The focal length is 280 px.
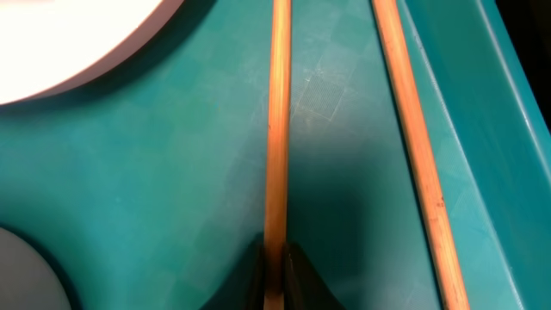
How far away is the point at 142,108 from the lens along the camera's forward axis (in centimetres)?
10.7

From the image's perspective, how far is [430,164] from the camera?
3.67 inches

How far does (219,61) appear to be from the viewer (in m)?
0.104

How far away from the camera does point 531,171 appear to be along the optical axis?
82 mm

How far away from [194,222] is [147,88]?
54 mm

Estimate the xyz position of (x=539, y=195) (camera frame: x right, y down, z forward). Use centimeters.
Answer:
(7.8, 1.2, 8.2)

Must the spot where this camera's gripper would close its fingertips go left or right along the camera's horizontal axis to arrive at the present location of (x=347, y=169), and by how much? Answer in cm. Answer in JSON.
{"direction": "right", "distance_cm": 2.6}

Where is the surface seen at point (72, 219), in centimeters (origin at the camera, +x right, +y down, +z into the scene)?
(-7.8, 2.6, 10.8)

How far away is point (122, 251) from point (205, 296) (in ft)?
0.118

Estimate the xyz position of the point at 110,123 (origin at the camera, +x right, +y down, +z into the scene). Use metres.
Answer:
(-0.063, -0.012, 0.108)

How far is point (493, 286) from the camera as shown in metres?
0.092

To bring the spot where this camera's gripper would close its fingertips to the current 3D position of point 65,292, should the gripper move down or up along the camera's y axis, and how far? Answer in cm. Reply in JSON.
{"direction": "down", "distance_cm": 1.8}

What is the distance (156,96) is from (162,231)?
0.168ft

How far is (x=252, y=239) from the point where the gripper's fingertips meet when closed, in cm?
1.0

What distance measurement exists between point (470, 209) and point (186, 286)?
4.08 inches

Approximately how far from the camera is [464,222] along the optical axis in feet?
0.308

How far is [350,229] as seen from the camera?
9.7 cm

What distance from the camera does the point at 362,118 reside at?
0.098 metres

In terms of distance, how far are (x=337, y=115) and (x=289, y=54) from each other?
0.028 m

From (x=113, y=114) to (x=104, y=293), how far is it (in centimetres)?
6.9

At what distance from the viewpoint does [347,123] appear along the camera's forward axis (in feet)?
0.324

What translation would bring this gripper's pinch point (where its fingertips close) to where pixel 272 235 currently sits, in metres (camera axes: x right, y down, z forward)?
(0.000, -0.007, 0.000)
